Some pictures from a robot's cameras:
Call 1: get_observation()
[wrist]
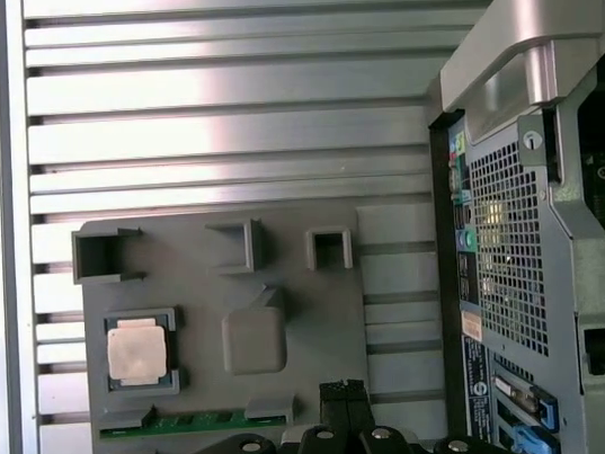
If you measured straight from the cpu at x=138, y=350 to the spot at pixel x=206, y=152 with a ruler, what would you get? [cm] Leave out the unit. 16.1
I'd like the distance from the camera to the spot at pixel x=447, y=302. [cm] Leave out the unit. 33.9
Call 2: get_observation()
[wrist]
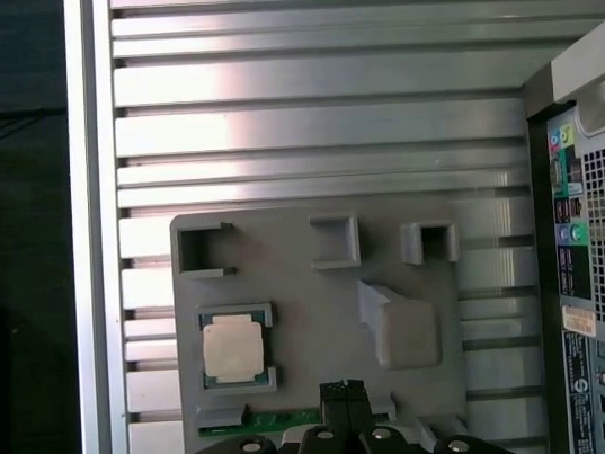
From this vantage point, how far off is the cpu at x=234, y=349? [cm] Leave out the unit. 32.7
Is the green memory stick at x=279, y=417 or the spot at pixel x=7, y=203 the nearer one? green memory stick at x=279, y=417
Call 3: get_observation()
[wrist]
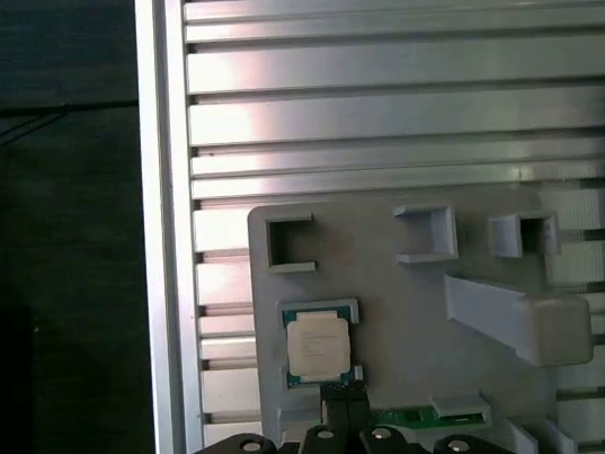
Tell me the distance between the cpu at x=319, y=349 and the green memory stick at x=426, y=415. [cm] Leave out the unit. 8.9
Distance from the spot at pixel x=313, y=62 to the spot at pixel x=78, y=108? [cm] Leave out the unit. 97.8
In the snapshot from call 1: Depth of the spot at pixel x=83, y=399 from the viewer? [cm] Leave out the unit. 35.7
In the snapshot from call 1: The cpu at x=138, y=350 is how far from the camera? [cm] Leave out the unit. 33.6
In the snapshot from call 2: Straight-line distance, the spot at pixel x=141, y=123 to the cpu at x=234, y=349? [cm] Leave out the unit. 19.1
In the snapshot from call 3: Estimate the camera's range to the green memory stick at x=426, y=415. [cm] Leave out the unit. 31.1
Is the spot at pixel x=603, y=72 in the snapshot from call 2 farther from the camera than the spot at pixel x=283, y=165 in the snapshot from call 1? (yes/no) no
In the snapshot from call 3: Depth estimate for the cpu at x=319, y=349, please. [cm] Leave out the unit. 31.1
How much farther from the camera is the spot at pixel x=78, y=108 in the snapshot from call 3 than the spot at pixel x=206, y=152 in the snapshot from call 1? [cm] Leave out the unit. 75.8
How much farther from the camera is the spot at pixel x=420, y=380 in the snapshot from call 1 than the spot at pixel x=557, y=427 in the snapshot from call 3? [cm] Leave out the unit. 5.0
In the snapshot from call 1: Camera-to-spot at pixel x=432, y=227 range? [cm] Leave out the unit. 35.8
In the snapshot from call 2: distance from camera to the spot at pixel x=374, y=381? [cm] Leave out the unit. 34.0
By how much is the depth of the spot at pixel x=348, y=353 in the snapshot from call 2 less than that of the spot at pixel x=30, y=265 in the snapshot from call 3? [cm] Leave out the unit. 85.1
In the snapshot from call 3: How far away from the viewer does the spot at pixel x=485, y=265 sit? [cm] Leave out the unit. 32.7
